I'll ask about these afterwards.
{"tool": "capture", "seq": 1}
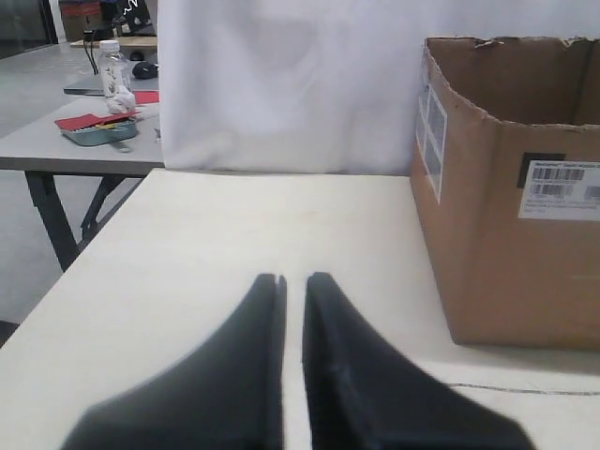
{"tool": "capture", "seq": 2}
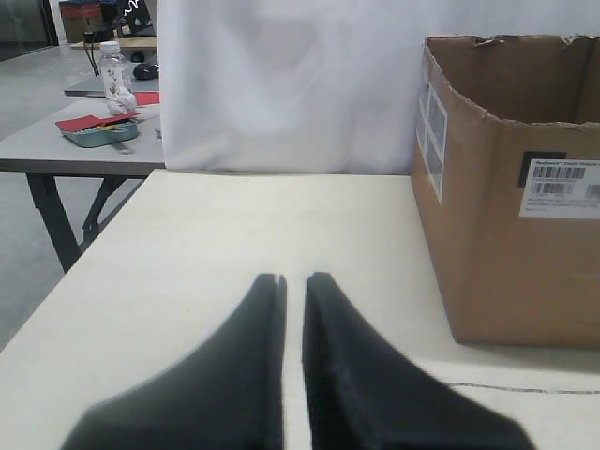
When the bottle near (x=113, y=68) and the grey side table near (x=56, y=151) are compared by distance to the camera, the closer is the grey side table.
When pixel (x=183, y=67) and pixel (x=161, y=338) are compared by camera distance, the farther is pixel (x=183, y=67).
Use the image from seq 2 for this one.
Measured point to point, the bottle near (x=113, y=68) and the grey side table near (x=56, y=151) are 312 millimeters apart.
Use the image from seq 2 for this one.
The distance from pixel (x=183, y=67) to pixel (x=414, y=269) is 409 millimeters.
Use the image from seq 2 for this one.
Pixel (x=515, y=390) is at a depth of 346 millimeters.
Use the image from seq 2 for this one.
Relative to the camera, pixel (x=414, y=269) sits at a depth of 482 millimeters.
